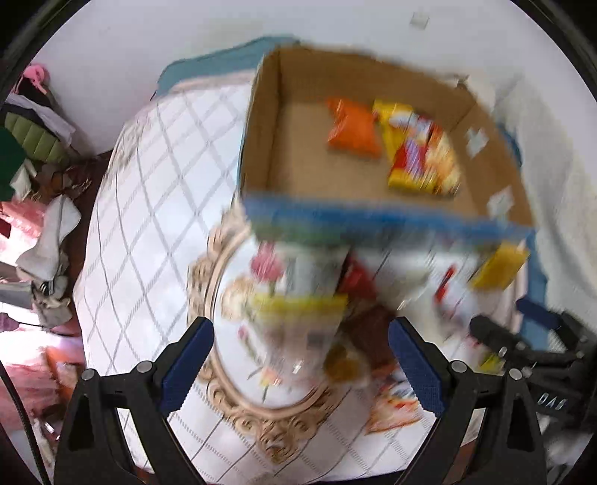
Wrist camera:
Q1. Now determine: pixel [251, 133] or pixel [403, 88], which is farther from the camera?
A1. pixel [403, 88]

Q2. Would the quilted bed cover at [149, 209] be more than 200 mm from the camera in this shot? True or false?
A2. True.

Q3. Is pixel [466, 192] more remote from the camera than pixel [287, 393]? True or false?
A3. True.

Q4. i need the depth for pixel [335, 287]
Use millimeters. Just the number.
A4. 238

